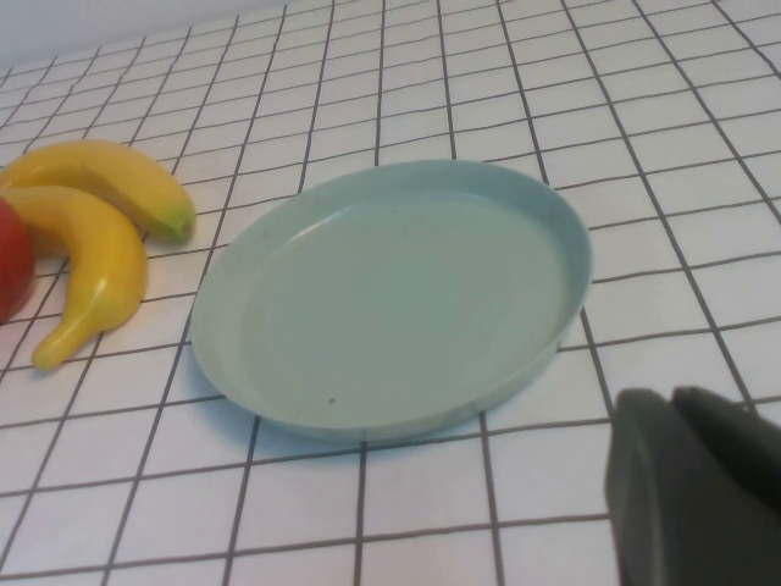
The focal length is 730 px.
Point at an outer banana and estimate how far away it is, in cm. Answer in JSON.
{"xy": [68, 220], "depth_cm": 40.3}
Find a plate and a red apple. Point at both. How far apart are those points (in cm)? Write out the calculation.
Plate: at (397, 298), depth: about 34.3 cm
Red apple: at (20, 250), depth: about 40.0 cm
Gap across the image: about 20.4 cm
Depth gap = 40.0 - 34.3 = 5.7 cm
Total distance = sqrt(gap across the image^2 + depth gap^2) = sqrt(20.4^2 + 5.7^2) = 21.2 cm
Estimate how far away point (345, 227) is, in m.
0.396
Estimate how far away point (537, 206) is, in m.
0.362
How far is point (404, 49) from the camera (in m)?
0.570
